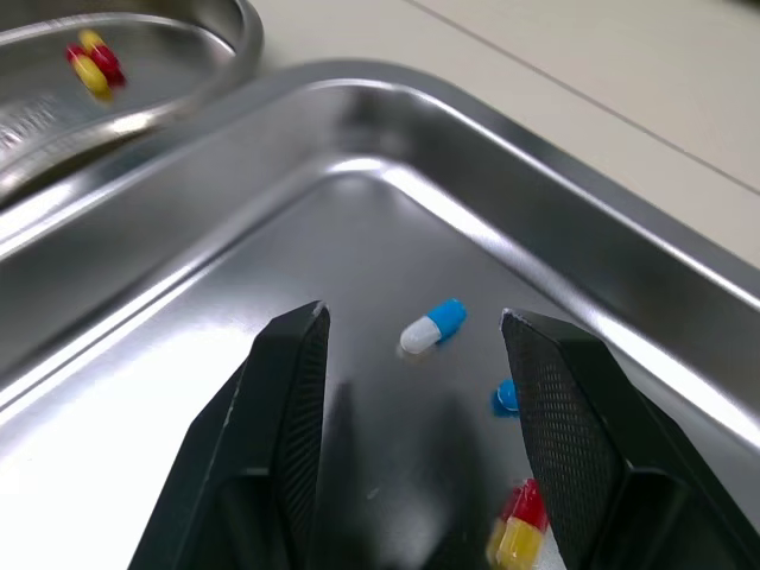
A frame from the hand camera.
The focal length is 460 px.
Prompt: After swapping the pinched capsule seen at (86, 68) with the blue-white capsule seen at (434, 327), is the blue-white capsule seen at (434, 327) on the left or right side of the pinched capsule seen at (86, 68), as seen by the camera? Return JSON.
Response: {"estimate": "left"}

Prompt: If a marble started at the pinched capsule seen at (86, 68) and rolled straight toward the left edge of the photo, would it cross the photo's centre line? Return JSON.
Response: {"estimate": "no"}

